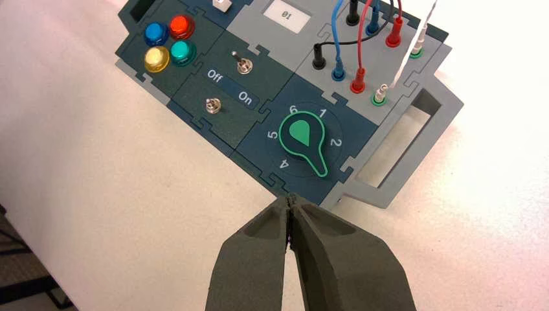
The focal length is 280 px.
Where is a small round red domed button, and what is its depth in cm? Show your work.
Location: (182, 25)
Edges: (169, 27), (194, 27)
Span in pixels = 194 - 169 = 25 px
Real span ≈ 3.0 cm
Distance = focal length × real span / span in pixels = 280 × 3.0 / 25 = 33.6 cm
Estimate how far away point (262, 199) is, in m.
0.357
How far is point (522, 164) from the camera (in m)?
0.297
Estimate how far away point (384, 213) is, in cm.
31.9
